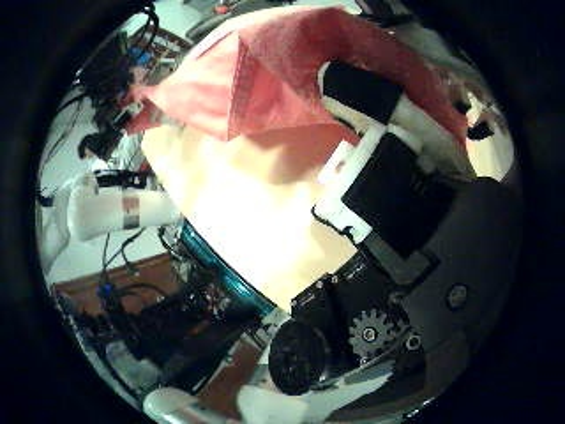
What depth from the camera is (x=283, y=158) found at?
0.168 m

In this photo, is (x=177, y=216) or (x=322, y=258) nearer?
(x=322, y=258)

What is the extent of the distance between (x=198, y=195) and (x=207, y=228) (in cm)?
6.7

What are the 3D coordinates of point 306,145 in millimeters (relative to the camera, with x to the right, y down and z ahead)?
(35, -79, 156)

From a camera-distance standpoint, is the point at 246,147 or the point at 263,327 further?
the point at 263,327

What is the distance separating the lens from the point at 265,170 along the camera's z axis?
0.586 feet

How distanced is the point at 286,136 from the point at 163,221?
0.362m

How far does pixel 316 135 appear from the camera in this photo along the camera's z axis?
0.150 m

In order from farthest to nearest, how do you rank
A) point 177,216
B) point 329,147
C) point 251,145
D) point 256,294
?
point 177,216, point 256,294, point 251,145, point 329,147

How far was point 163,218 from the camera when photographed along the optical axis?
27.8 centimetres

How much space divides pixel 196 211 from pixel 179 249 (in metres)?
0.241

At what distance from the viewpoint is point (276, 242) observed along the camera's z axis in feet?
0.593

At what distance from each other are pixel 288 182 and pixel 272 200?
3.2cm

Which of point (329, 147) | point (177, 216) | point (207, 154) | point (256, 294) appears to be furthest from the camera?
point (177, 216)

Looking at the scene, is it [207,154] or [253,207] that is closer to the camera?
[253,207]

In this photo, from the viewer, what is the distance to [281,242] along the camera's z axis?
17.8 cm

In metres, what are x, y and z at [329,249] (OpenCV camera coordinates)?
(0.064, 0.052, 0.156)

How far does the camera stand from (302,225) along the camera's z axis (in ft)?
0.544

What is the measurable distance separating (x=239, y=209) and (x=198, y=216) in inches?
4.11

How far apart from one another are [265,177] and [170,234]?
395 millimetres

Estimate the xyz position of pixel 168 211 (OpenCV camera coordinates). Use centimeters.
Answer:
(-29.0, 0.7, 28.9)

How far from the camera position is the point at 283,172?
0.557 ft

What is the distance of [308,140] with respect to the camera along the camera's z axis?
15.5 cm
